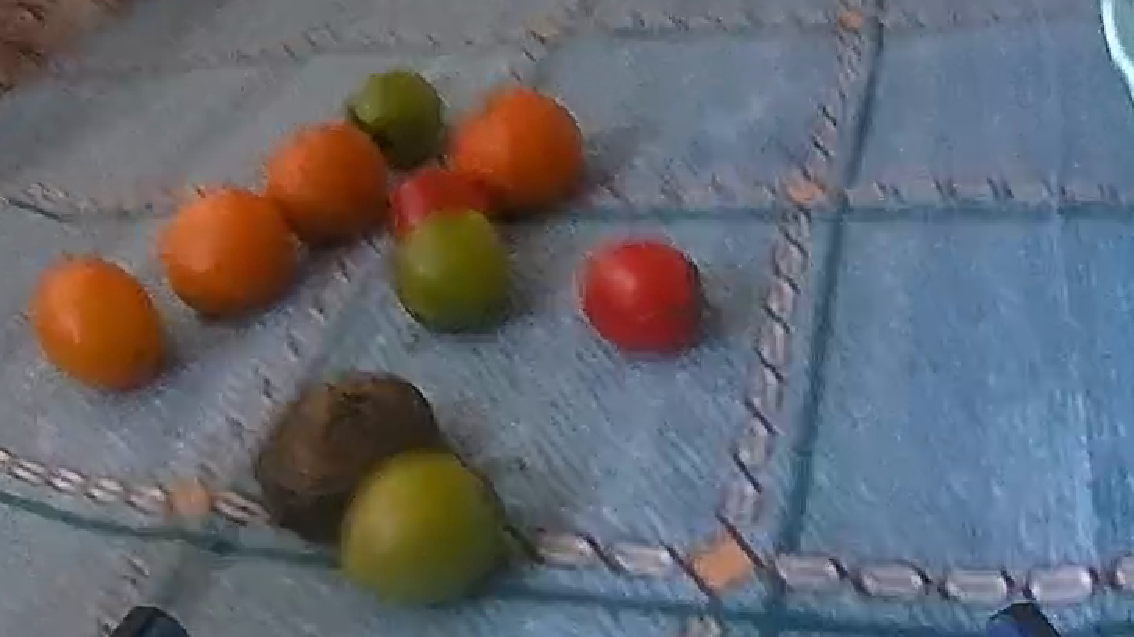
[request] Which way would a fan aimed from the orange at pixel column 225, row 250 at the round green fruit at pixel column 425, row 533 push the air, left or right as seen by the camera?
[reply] Right.
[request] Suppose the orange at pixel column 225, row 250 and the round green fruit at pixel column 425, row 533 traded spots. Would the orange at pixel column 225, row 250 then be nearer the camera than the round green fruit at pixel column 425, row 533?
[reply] Yes.
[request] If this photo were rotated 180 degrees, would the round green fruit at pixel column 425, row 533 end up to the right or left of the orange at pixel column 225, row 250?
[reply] Left.
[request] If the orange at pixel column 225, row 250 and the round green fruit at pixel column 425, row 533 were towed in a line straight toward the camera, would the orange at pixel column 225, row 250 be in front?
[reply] No.
